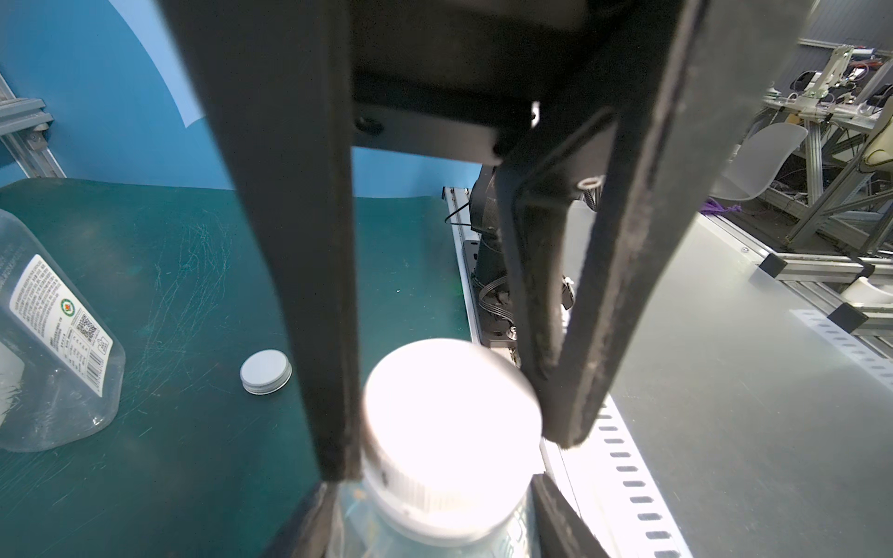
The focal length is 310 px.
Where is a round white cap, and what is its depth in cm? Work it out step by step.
Position in the image: (265, 373)
Opposite edges: (257, 352), (273, 391)
Size in the image = sqrt((273 - 257)^2 + (391 - 352)^2) = 42 px
True size ≈ 3.9 cm
Distance = focal length * true size / size in the image = 310 * 3.9 / 42 = 28.8 cm
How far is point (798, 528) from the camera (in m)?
0.234
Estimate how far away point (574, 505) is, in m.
0.229
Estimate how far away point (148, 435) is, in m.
0.233
